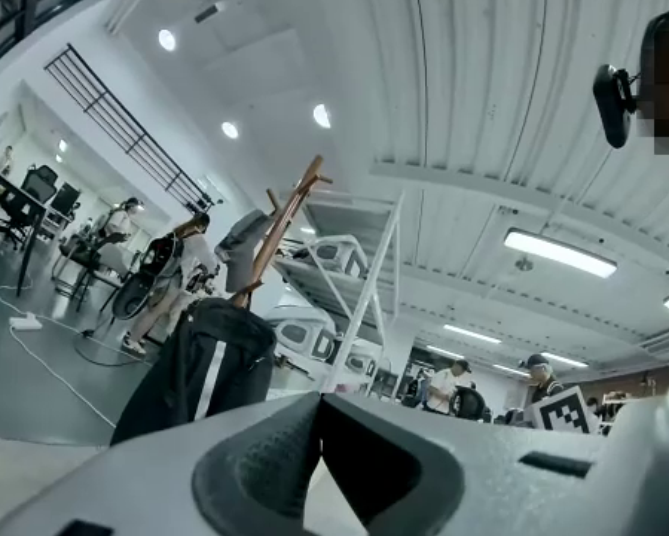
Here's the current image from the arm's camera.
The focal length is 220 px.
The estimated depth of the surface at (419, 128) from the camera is 5ft.
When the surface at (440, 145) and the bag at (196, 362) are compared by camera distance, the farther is the surface at (440, 145).
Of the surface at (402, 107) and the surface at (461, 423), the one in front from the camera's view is the surface at (461, 423).
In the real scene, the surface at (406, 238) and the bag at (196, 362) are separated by 10ft, point to point.
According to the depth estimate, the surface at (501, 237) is 7ft from the camera.
